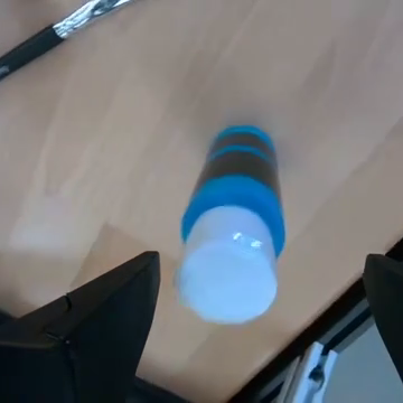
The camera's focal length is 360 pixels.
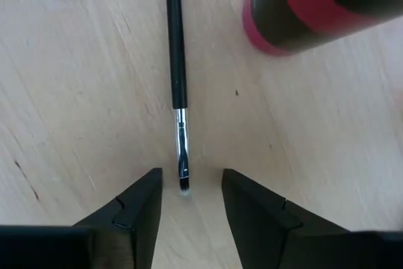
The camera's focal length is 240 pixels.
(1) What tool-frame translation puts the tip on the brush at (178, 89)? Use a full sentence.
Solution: I can touch the brush at (178, 89) with my fingertips by moving 0.3 inches to the left, 1.6 inches up and 0.3 inches back.
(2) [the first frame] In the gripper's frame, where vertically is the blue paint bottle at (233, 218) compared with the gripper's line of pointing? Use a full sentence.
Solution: The TCP, moving up or down in the tool frame to center on the blue paint bottle at (233, 218), needs to go 0.7 inches up.
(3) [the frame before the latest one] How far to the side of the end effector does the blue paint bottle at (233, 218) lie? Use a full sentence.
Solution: The off-center distance of the blue paint bottle at (233, 218) from the gripper centerline is 0.3 inches to the left.
